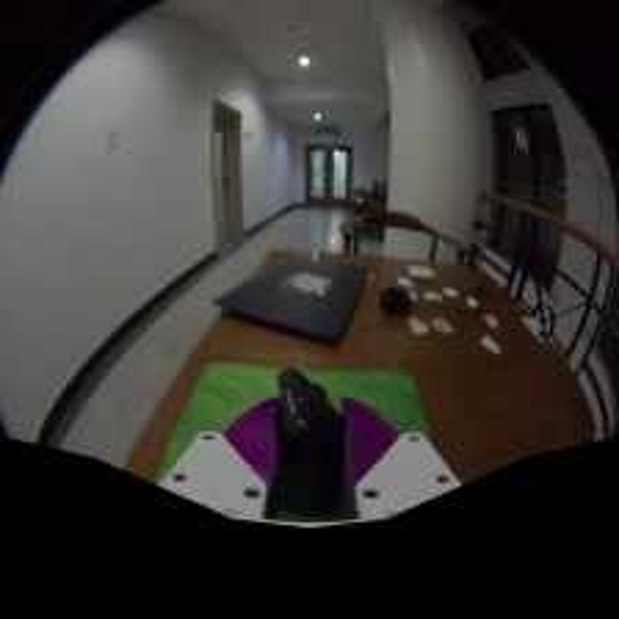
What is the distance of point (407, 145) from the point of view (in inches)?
49.37

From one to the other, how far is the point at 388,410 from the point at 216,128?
3.62 m

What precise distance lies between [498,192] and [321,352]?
5.36 metres

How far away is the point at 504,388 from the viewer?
9.45 inches

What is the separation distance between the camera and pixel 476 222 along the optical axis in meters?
1.21

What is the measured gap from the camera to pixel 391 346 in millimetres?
332

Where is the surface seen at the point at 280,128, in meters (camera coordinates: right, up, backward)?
(-0.664, 4.061, -4.296)

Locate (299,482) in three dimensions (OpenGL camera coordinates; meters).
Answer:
(-0.005, -0.094, -0.106)

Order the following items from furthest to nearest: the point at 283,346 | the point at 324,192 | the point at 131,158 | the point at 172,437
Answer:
1. the point at 324,192
2. the point at 131,158
3. the point at 283,346
4. the point at 172,437

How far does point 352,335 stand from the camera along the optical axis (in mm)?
355

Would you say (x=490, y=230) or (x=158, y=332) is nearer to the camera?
(x=490, y=230)

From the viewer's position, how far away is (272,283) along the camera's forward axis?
478mm

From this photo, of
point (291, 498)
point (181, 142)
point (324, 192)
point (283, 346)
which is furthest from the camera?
point (324, 192)

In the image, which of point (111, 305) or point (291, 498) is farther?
point (111, 305)

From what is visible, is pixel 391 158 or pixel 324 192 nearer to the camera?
pixel 391 158

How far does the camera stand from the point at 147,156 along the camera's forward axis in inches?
49.74

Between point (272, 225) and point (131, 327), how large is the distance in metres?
3.55

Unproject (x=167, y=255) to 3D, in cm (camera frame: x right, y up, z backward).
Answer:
(-129.8, 48.3, -188.7)

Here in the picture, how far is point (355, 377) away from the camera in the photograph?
281mm

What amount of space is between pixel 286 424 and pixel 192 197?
2.59m

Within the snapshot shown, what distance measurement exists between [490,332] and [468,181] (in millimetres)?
1291

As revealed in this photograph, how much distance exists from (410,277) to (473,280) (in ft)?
0.72

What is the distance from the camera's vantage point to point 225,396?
249 millimetres
